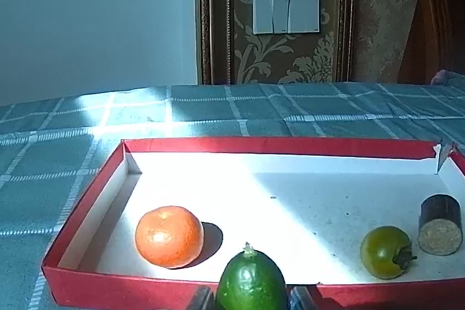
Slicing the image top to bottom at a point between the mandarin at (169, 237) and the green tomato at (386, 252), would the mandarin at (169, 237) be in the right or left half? Left.
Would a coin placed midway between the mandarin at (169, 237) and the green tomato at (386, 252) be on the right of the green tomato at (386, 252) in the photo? No.
